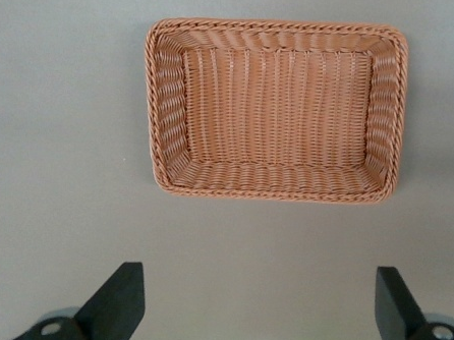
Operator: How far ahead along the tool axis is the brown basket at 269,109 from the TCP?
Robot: 434 mm from the fingertips.
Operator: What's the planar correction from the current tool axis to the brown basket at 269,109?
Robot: You'd move 14 mm to the left and 68 mm up.
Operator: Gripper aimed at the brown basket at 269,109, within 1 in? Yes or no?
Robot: no
